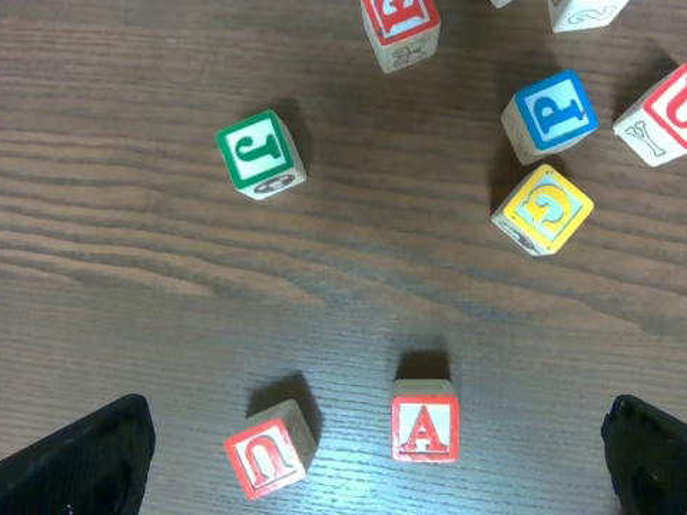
The estimated depth of the block at column 424, row 428 from the camera is 0.205 metres.
The z-distance from the camera to the surface at column 410, row 457 is 0.207 metres.
Of the two, the surface at column 23, row 427 and the surface at column 683, row 341, the farther is the surface at column 23, row 427.
